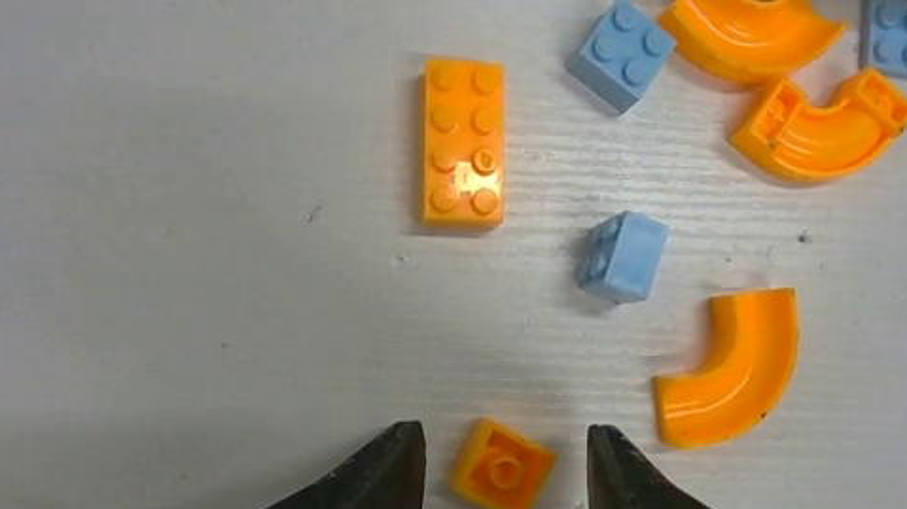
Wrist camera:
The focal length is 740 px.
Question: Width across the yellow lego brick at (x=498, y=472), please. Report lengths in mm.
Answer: 17

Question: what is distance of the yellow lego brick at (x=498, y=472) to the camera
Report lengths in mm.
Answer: 148

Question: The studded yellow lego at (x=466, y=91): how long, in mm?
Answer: 32

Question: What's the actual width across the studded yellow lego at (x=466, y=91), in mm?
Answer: 16

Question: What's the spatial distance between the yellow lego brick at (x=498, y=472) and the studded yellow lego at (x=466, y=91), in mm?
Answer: 75

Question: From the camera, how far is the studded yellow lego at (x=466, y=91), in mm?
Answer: 145

